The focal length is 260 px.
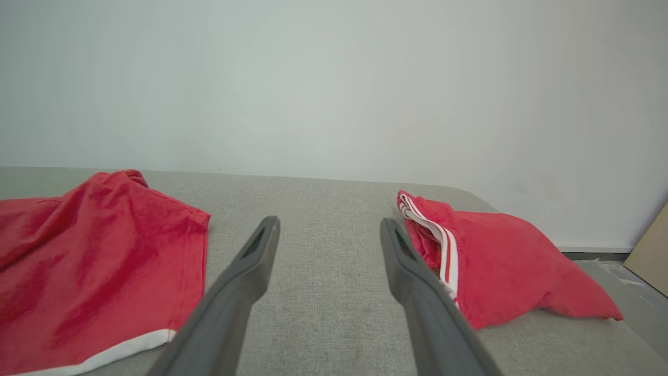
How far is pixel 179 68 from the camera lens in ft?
1.84

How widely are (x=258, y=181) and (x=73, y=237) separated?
24.5 cm

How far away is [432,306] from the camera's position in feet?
0.22

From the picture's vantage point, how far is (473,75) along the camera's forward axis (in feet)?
1.94

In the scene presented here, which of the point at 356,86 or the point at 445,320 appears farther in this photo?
the point at 356,86

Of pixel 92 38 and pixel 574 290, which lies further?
pixel 92 38

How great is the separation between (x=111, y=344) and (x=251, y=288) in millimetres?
176

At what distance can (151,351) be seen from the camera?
182 millimetres

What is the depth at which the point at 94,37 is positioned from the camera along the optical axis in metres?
0.53

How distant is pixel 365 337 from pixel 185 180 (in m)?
0.37

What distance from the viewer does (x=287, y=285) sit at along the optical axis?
9.39 inches

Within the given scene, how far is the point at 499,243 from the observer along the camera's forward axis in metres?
0.29

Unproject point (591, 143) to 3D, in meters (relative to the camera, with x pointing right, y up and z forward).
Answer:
(0.711, 0.120, 0.680)

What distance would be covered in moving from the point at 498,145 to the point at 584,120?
0.23 metres

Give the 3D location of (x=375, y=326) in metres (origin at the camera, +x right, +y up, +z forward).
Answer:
(0.036, -0.116, 0.215)

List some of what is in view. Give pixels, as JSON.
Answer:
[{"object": "tan board", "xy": [652, 251]}]

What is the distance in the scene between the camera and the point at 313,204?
0.37m

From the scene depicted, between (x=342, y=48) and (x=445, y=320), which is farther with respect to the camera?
(x=342, y=48)
